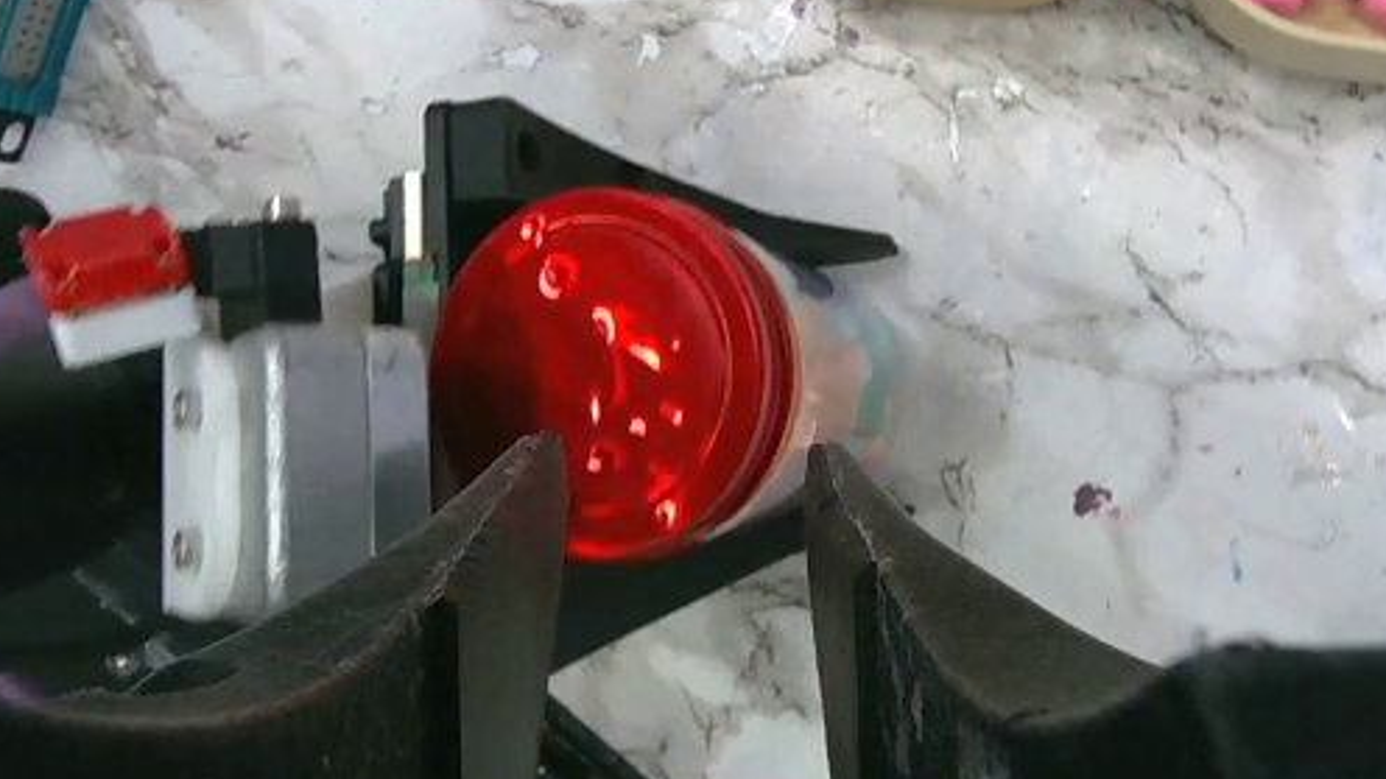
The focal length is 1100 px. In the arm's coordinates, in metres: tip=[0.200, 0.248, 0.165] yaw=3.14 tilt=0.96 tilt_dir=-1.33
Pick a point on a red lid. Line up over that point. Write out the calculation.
Red lid: at (613, 319)
Going straight down, the gripper lands at: (745, 455)
Gap right in the picture ≈ -0.022 m
Gap up in the picture ≈ 0.022 m
Picture right, in the arm's axes = (cos(yaw), sin(yaw)) = (cos(3.14), sin(3.14)) = (-1.000, 0.002)
Picture up, in the arm's axes = (-sin(yaw), cos(yaw)) = (-0.002, -1.000)
Move = gap right · picture right + gap up · picture up = -0.022 · (-1.000, 0.002) + 0.022 · (-0.002, -1.000) = (0.022, -0.022) m
New position = tip + move = (0.200, 0.248) + (0.022, -0.022) = (0.222, 0.226) m
Length of the move = √(0.022² + (-0.022)²) = 0.031 m
Already lined up (within 0.02 m)? 0.031 ≥ 0.02, so no
